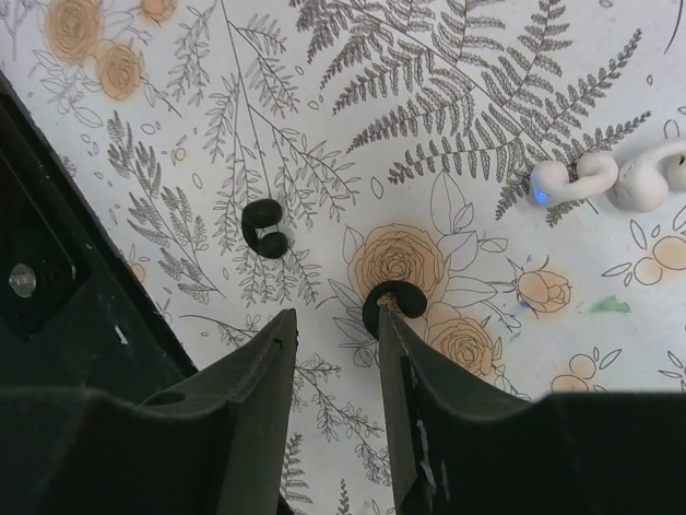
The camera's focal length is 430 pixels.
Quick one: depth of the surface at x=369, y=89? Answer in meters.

Close to 0.179 m.

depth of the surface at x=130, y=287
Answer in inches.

Maybe 9.2 in.

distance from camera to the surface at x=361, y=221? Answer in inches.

Maybe 7.3 in.

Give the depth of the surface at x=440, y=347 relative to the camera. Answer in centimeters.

Looks like 17.8 cm.

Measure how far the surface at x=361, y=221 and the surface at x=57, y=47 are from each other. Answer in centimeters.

They're about 19.6 cm apart.

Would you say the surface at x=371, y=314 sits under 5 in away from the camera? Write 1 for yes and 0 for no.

0

